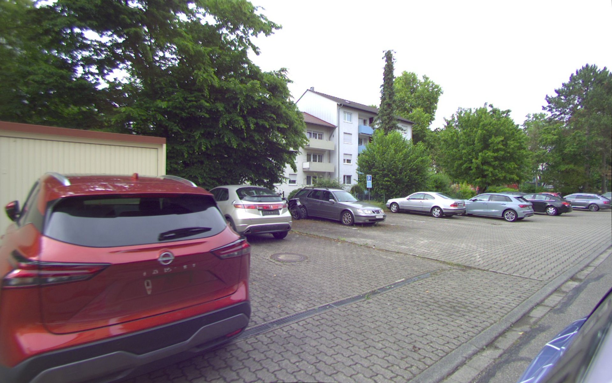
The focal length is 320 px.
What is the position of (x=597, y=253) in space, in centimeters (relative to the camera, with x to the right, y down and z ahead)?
(714, 153, 764)

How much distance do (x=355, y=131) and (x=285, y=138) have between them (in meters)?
32.7

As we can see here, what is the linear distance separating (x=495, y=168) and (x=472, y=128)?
457 centimetres

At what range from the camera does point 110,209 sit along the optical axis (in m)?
2.13

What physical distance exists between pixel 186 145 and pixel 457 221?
12702 mm

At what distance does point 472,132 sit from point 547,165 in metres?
15.5

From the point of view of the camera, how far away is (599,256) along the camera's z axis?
7.48 meters

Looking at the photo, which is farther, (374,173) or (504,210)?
(374,173)

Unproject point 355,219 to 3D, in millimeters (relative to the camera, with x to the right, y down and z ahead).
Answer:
(2101, 1187, 12489)

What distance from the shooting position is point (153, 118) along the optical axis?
1021cm

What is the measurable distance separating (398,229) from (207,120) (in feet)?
26.5

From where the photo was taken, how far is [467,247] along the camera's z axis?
27.8ft

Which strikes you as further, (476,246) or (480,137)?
(480,137)

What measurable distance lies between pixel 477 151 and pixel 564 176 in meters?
14.1

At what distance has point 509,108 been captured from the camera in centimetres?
3045

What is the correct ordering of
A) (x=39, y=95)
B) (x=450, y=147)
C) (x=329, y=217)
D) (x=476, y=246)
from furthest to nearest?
(x=450, y=147), (x=329, y=217), (x=39, y=95), (x=476, y=246)

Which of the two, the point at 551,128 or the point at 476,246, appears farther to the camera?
the point at 551,128

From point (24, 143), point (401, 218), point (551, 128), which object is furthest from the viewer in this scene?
point (551, 128)

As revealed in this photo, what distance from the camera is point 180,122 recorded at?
40.0 feet

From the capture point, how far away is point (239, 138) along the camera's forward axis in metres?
13.2

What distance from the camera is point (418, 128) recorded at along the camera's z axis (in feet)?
215

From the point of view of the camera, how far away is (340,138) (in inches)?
1649

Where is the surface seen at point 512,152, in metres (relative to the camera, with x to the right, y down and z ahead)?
(20.69, -3.34, 31.12)
